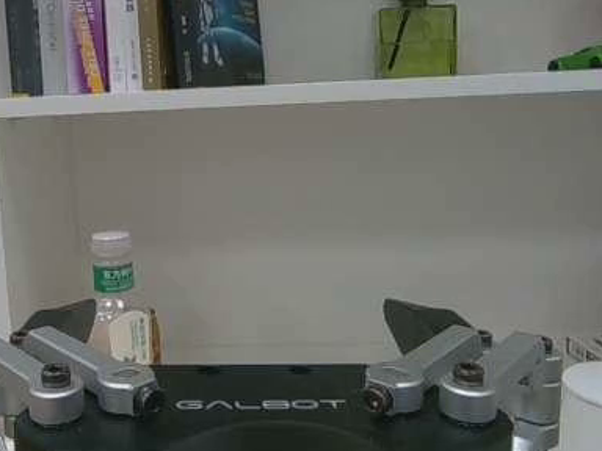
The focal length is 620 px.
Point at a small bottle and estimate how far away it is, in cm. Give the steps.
Position in the image: (417, 32)
Opposite edges: (378, 29), (455, 29)
Span in pixels = 455 − 378 = 77 px
Actual span ≈ 9.1 cm
Distance = focal length × actual span ÷ span in pixels = 620 × 9.1 ÷ 77 = 73.3 cm
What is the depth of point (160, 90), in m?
0.614
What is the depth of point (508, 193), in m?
0.792
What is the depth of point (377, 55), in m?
0.763
